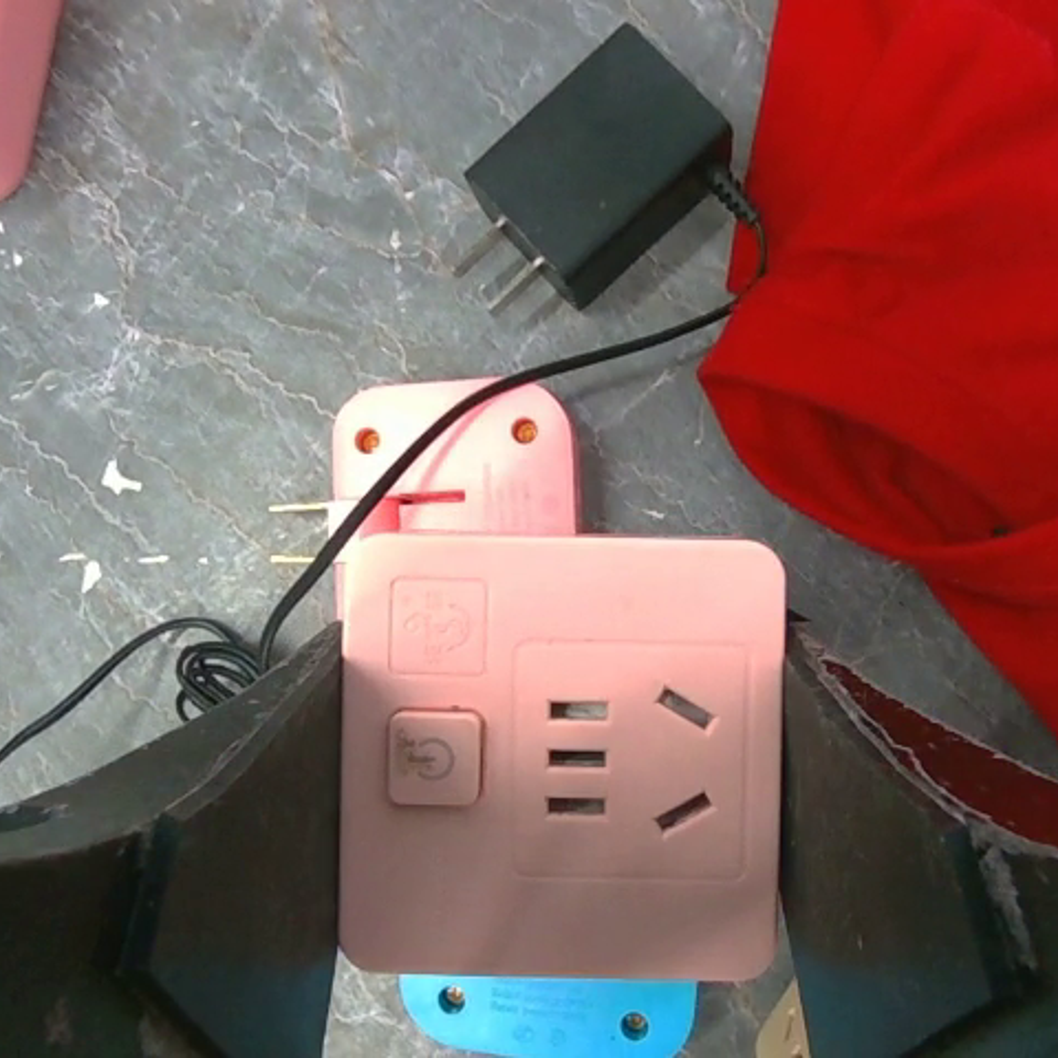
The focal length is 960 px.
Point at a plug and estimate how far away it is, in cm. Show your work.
Pixel: (602, 166)
Edges: (516, 247), (692, 84)
Span in the image = sqrt((692 - 516)**2 + (247 - 84)**2) = 240 px
Real span ~ 5.0 cm
Depth = focal length * real span / span in the image = 960 * 5.0 / 240 = 20.0 cm
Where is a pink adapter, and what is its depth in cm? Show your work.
Pixel: (563, 660)
Edges: (556, 975), (565, 537)
Span in the image = sqrt((565 - 556)**2 + (975 - 537)**2) = 438 px
Real span ~ 5.7 cm
Depth = focal length * real span / span in the image = 960 * 5.7 / 438 = 12.5 cm
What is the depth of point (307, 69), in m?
0.238
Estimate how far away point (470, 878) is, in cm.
12.4
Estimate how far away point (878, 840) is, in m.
0.087
